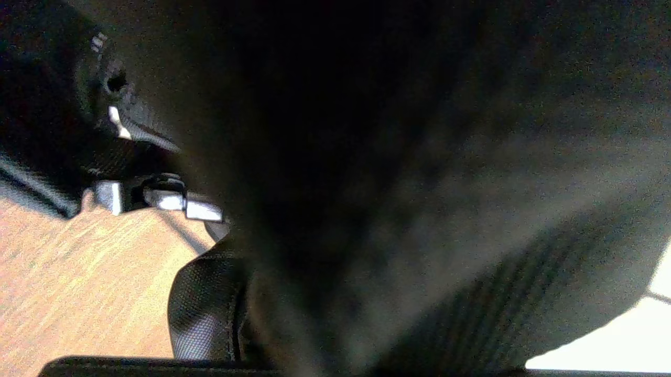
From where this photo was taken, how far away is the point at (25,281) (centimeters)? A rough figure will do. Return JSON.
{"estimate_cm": 68}
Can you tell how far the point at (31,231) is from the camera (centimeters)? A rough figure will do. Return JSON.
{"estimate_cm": 67}
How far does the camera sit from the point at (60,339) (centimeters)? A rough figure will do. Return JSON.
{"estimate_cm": 76}
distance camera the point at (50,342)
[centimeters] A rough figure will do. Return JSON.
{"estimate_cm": 74}
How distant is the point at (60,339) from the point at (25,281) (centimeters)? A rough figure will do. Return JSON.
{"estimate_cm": 17}
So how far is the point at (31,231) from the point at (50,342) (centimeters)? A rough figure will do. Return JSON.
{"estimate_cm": 27}
